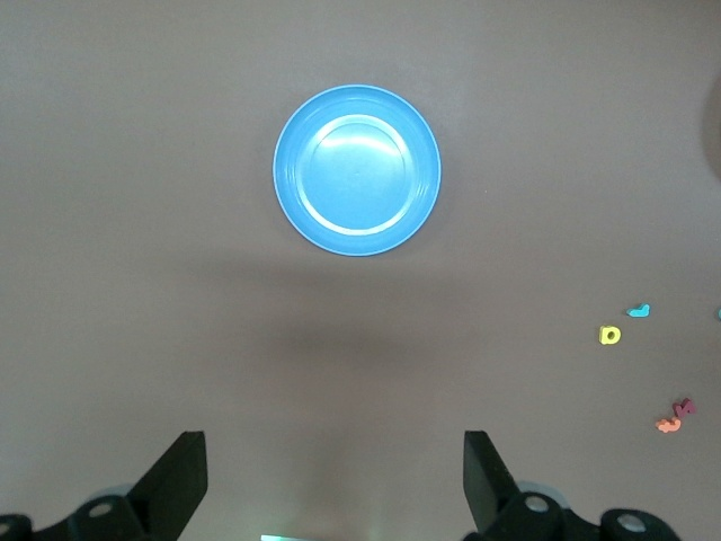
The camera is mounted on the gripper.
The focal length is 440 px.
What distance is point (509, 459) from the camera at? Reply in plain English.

Around 626 mm.

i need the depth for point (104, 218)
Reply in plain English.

545 mm or so.

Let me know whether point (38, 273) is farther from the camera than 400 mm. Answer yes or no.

Yes.

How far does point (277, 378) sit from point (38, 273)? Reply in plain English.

Straight line: 337 mm.

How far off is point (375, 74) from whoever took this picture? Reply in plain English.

The depth is 513 mm.

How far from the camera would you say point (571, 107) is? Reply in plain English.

Point (571, 107) sits about 522 mm away.

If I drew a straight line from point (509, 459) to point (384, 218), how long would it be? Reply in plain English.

approx 392 mm

